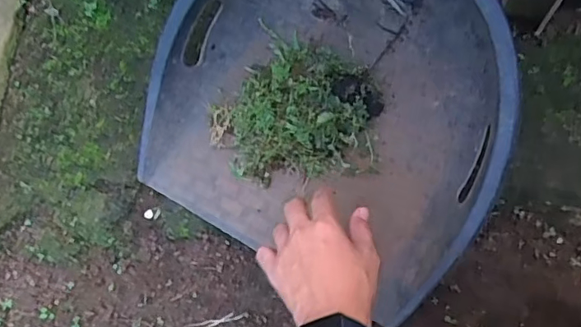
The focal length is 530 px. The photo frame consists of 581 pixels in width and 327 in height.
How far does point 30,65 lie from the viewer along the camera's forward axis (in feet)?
2.401

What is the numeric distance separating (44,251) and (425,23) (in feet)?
1.767

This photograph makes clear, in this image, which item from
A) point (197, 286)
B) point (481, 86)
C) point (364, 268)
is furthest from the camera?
point (197, 286)

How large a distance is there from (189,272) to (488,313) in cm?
36.6

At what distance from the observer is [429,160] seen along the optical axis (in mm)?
629

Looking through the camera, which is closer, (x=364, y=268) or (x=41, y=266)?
(x=364, y=268)

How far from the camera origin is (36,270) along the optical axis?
26.60 inches

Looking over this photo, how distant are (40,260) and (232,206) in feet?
0.817

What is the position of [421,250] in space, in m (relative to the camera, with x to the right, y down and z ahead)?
(0.146, 0.096, 0.593)

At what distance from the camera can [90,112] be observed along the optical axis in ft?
2.315

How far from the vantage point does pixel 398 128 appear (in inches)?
26.07

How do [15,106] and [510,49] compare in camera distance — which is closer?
[510,49]

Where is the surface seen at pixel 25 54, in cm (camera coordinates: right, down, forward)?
(-36.5, -15.0, 73.6)

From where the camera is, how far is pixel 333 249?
0.480m

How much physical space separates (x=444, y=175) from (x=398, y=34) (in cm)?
19.4

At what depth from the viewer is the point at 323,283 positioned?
1.524 ft

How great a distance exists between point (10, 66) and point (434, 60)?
1.835ft

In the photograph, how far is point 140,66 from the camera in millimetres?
728

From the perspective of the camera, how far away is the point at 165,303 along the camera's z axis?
2.155 feet

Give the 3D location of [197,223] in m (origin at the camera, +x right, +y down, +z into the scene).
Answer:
(-0.117, 0.075, 0.670)

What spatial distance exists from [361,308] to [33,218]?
0.449 m

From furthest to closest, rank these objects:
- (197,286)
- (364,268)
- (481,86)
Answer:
(197,286)
(481,86)
(364,268)

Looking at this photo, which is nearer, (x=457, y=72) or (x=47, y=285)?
(x=457, y=72)
